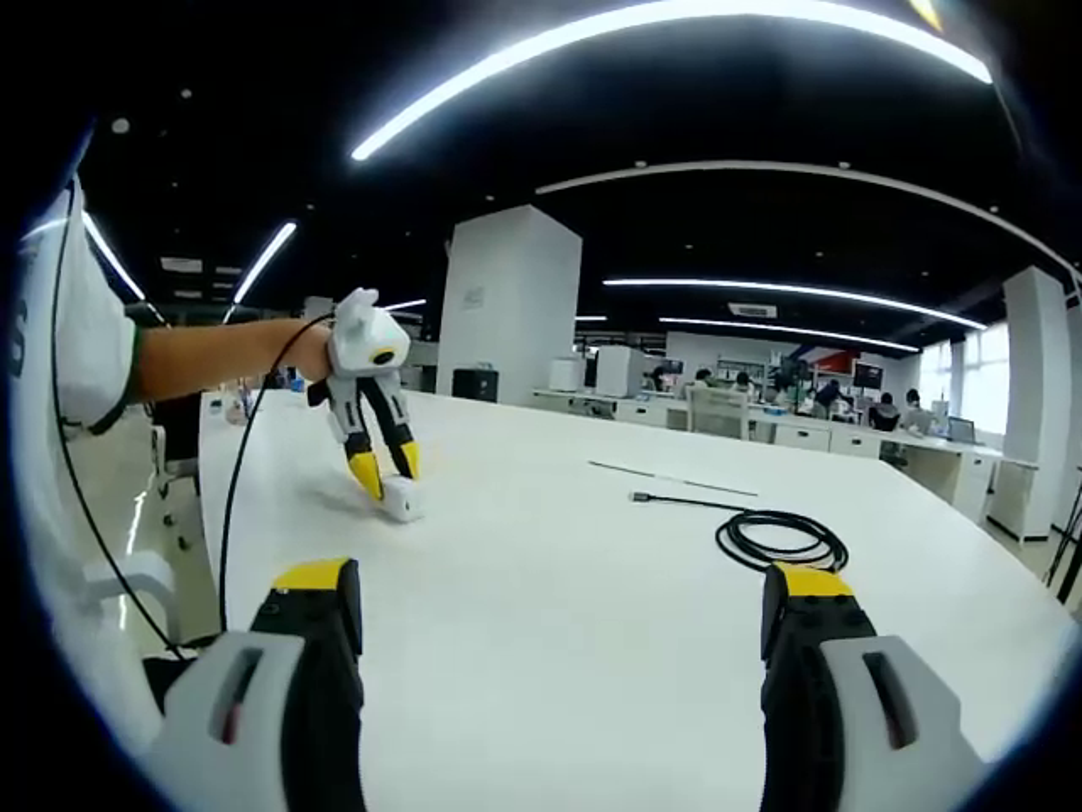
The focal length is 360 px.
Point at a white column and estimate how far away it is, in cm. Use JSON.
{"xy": [513, 269], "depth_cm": 321.9}
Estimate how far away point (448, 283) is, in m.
3.62
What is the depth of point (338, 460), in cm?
46.5
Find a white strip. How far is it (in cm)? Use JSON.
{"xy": [704, 322], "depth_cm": 520.2}
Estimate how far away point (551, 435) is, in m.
0.90
